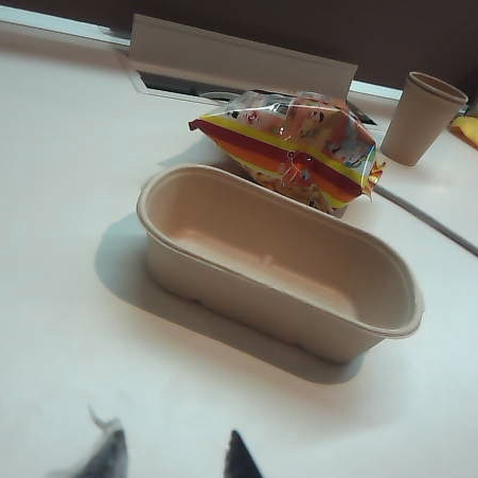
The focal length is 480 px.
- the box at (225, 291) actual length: 17.6 cm
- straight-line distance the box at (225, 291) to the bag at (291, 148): 18.1 cm
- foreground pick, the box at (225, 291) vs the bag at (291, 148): The box
